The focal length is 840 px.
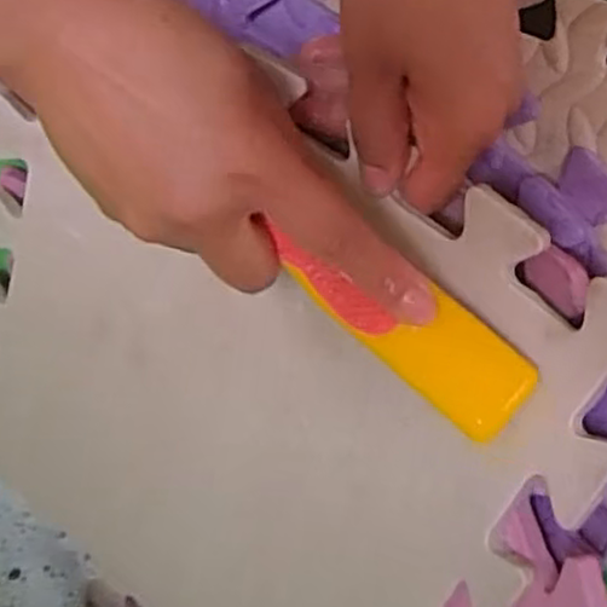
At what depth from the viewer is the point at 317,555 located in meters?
0.373

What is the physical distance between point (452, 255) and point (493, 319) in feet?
0.093

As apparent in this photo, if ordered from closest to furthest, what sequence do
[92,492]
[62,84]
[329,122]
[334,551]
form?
[62,84], [329,122], [334,551], [92,492]

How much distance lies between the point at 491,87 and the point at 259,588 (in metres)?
0.253

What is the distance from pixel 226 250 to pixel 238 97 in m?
0.054

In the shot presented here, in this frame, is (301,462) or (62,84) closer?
(62,84)

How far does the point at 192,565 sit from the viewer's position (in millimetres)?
428

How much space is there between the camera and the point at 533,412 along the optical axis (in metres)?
0.287

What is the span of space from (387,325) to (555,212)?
0.272ft

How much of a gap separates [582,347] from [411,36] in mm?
115

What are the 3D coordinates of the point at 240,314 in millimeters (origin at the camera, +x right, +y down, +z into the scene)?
(-27, 5, 370)

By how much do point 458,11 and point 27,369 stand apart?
0.977ft

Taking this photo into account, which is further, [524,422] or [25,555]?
[25,555]

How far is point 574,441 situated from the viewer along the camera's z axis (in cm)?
27.6

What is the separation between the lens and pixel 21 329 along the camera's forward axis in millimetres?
438

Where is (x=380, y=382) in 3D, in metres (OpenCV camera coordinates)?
(0.030, 0.031, 0.333)

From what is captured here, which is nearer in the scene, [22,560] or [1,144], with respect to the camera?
[1,144]

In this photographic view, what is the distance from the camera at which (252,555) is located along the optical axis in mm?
401

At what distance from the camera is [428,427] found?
0.320m

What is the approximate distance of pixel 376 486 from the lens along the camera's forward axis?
0.346 metres

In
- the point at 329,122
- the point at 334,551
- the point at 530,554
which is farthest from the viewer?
the point at 334,551

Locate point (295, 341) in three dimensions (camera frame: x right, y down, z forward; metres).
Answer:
(-0.003, 0.016, 0.356)

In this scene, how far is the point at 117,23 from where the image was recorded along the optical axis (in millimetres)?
263
